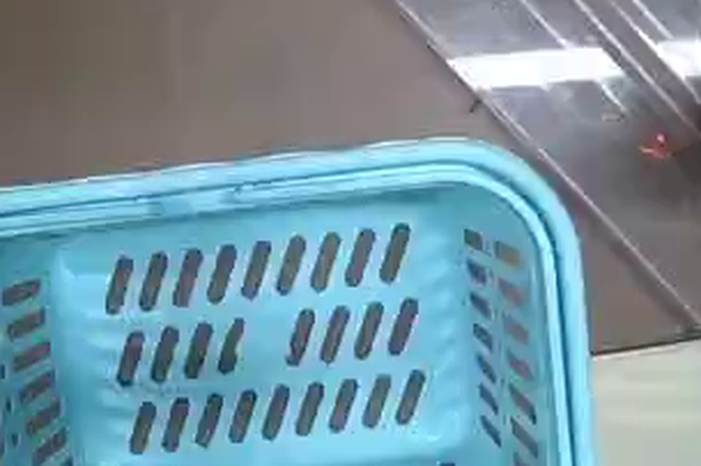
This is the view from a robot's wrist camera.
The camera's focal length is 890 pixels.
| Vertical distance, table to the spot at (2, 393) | 0.087 meters. |
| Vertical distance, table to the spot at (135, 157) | 0.000 meters. |
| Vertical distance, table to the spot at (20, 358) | 0.060 meters. |
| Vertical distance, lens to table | 0.555 meters. |
